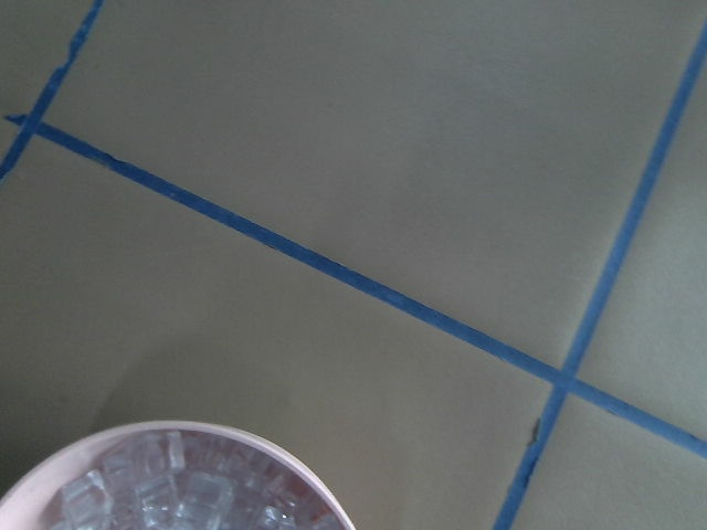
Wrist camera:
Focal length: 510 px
The z-distance from the camera to pixel (x=405, y=316) is 343 mm.
The distance separating pixel (x=389, y=262) and pixel (x=179, y=64) is roughly 207 mm.
The distance separating pixel (x=270, y=356) and pixel (x=52, y=420) is roughly 150 mm.
The distance from the camera to pixel (x=52, y=420) is 337 mm.
The z-distance from the camera to pixel (x=396, y=294) is 345 mm.
Pixel (x=270, y=356) appears at a camera distance of 340 mm.
